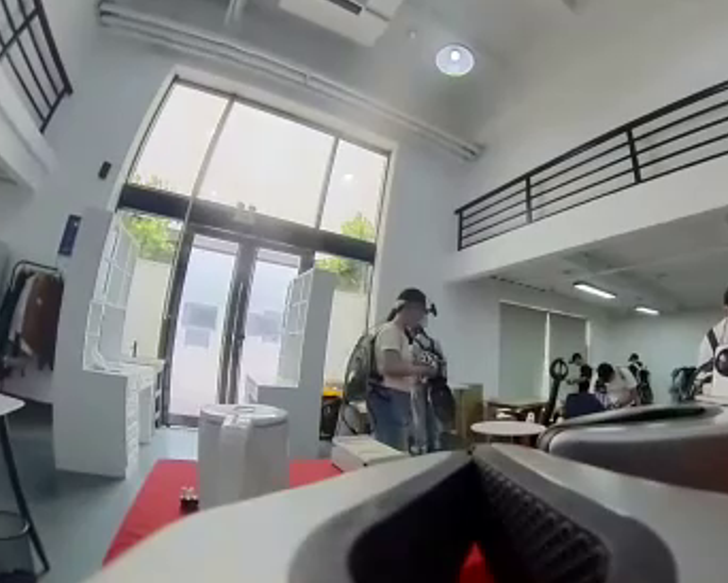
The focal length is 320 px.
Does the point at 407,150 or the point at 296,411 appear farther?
the point at 407,150

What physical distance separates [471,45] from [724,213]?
4180mm

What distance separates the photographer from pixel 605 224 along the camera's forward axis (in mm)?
2554

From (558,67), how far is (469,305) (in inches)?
153.90

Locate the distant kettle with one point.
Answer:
[241,454]

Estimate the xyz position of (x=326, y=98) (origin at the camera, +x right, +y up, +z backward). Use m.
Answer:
(-0.642, 2.760, -4.361)

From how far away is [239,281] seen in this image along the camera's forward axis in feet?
13.35

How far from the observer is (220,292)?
398.3 centimetres

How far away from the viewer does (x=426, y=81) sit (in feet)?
15.69

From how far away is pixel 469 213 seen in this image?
16.012 feet

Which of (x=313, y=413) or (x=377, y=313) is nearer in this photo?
(x=313, y=413)

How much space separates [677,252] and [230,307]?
5463 millimetres

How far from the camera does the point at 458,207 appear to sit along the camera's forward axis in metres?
5.12

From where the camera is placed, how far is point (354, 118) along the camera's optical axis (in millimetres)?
4533

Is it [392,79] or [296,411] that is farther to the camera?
[392,79]

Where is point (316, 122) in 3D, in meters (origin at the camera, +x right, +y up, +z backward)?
(-0.798, 2.507, -4.610)

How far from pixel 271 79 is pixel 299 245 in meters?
2.34

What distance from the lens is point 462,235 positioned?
16.254ft
